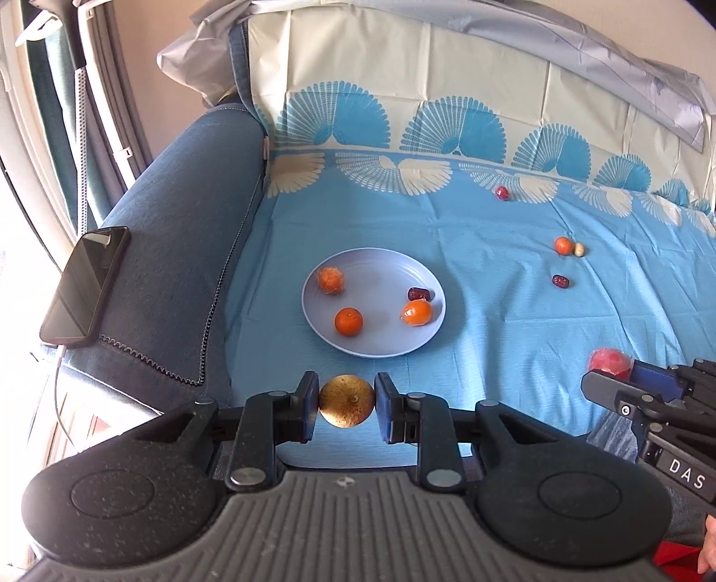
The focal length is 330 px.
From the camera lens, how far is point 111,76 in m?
0.610

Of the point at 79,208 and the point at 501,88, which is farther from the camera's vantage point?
the point at 501,88

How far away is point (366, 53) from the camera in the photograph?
58.5 cm

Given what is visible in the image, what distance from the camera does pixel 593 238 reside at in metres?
0.588

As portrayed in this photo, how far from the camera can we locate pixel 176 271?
1.141 ft

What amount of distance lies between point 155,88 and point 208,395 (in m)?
0.978

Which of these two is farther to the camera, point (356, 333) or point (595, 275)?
point (595, 275)

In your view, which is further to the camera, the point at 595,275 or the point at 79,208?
the point at 79,208

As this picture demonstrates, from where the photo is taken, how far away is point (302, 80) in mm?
614

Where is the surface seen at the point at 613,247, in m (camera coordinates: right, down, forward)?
(0.595, -0.115, 0.568)

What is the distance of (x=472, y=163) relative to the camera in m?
0.742

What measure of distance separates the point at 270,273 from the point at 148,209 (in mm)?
211

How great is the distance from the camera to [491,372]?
0.396 meters

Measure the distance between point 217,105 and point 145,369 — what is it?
2.321 ft

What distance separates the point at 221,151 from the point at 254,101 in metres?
0.221

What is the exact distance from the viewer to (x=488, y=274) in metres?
0.518

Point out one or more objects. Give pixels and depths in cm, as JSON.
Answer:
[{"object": "pale nut", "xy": [580, 250], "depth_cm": 54.6}, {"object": "brownish-yellow round fruit", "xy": [346, 402], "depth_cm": 13.1}, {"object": "pale blue plate", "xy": [381, 347], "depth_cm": 42.4}, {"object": "small red fruit", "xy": [501, 193], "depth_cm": 65.0}, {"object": "dark phone", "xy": [82, 287], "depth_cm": 26.8}, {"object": "dark red date", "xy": [419, 294], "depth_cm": 46.7}]

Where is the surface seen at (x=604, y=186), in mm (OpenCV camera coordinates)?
(740, -326, 713)
